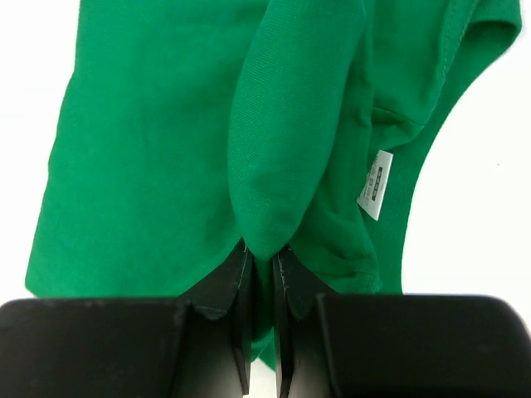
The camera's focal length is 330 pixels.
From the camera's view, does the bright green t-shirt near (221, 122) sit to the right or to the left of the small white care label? Left
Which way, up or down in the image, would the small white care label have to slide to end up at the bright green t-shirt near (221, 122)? Up
